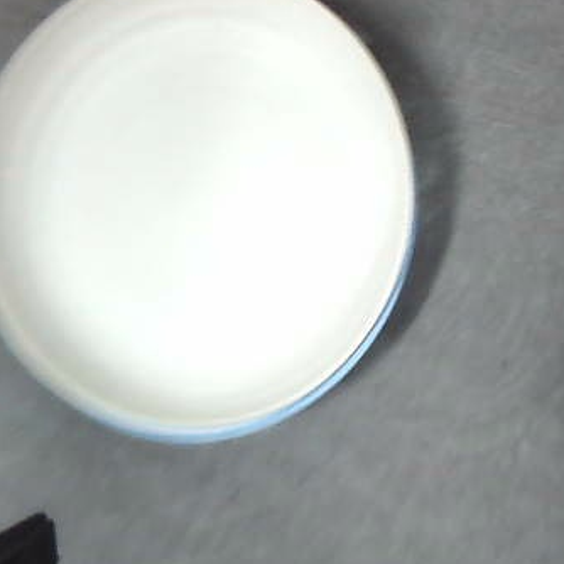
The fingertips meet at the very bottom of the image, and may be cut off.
[request] What up/down adjustment of the end effector, in its own frame, centers it on the white plate at <191, 196> in centimetres?
[reply] 1.2 cm up.
[request] From where this photo was taken, how far away is the white plate at <191, 196> in centimetres?
[reply] About 35.6 cm.
[request] left or right of the gripper, the white plate at <191, 196>?
[reply] Left.
